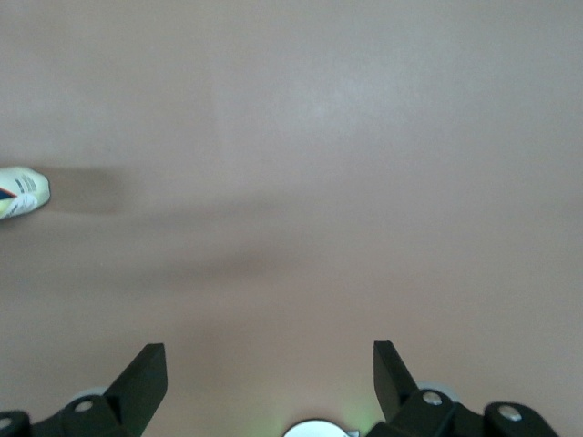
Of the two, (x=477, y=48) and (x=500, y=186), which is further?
(x=500, y=186)

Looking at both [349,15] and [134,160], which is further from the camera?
[134,160]

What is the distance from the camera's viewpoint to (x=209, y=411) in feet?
2.29

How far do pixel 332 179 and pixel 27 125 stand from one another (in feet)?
1.69

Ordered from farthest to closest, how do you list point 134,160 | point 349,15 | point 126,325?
point 126,325 > point 134,160 > point 349,15

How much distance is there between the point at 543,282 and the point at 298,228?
0.46m

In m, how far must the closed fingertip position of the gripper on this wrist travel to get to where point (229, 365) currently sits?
0.57

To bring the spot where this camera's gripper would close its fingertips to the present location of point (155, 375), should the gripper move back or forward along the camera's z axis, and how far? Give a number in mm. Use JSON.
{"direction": "back", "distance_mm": 25}

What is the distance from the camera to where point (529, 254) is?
630mm

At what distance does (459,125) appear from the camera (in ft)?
1.91

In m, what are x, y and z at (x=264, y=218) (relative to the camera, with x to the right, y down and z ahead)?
(-0.051, -0.003, 0.614)

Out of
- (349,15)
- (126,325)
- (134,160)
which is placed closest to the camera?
(349,15)

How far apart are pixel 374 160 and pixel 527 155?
261 millimetres

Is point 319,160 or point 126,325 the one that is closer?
point 319,160

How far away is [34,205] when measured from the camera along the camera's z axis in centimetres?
56.2

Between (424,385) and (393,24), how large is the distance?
2.147ft

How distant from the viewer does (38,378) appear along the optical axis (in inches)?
26.78

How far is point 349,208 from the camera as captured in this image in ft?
2.00

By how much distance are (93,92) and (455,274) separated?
0.70 m

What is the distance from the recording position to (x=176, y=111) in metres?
0.57

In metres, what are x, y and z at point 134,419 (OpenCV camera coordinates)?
(-0.055, 0.069, 0.120)

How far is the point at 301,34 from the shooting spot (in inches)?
21.68

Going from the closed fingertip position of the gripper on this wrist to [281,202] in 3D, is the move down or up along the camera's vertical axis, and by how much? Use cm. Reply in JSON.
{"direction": "up", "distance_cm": 9.0}

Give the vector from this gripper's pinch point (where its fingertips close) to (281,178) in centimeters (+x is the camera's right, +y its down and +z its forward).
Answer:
(-1.1, -12.9, 43.6)

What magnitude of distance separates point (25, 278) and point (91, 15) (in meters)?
0.47

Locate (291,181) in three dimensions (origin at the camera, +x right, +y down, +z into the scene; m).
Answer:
(-0.005, -0.065, 0.600)

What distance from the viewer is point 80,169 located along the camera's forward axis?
59.5cm
